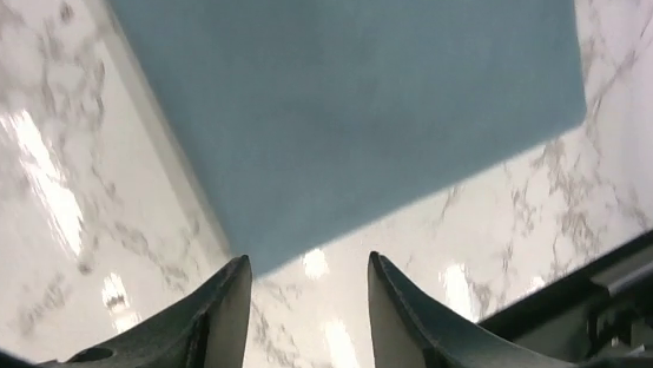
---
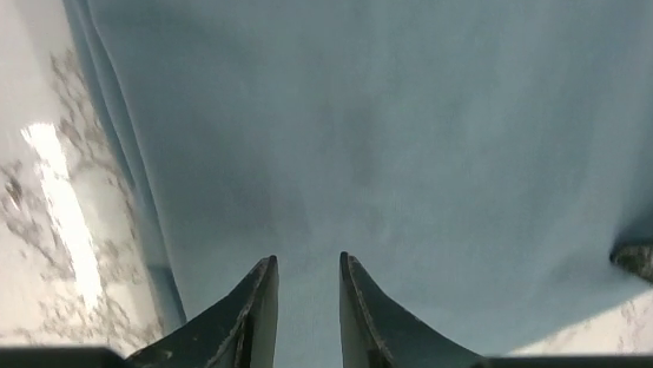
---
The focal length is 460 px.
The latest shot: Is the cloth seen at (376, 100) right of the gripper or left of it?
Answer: right
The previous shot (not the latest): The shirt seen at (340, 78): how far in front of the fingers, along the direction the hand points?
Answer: 138 millimeters
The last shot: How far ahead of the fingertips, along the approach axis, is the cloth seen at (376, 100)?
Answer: 77 millimeters
